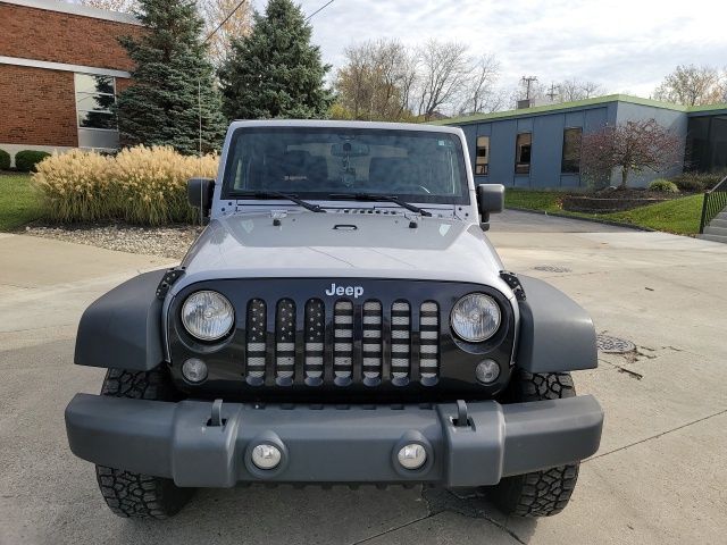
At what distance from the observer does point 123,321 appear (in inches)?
81.3

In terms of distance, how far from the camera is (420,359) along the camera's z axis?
6.91ft

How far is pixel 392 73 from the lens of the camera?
51312 mm

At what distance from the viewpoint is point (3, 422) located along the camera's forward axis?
3.41 m

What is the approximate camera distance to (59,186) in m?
10.7

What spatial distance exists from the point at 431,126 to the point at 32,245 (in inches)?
342

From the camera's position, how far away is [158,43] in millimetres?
19266

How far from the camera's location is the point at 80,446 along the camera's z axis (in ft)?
6.50

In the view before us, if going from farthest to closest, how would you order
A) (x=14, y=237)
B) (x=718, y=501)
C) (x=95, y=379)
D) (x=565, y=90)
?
(x=565, y=90), (x=14, y=237), (x=95, y=379), (x=718, y=501)

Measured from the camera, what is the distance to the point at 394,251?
7.70 ft

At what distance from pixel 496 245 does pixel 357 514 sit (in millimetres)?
10427

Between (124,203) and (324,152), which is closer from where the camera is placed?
(324,152)

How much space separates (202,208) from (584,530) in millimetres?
2762

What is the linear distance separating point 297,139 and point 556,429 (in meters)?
2.26

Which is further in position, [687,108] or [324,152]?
[687,108]

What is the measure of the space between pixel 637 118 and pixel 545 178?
15.3ft

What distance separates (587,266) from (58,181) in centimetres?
1001

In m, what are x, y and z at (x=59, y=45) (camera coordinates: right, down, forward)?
(-11.12, -8.29, 20.33)

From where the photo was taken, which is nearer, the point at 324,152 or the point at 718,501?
the point at 718,501

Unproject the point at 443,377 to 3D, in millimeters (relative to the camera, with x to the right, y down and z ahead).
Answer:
(304, 399, 2111)

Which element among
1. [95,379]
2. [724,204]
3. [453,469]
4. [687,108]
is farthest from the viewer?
[687,108]

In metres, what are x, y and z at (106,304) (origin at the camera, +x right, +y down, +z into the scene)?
(-1.00, 0.13, 2.16)

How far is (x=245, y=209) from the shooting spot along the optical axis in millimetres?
3205
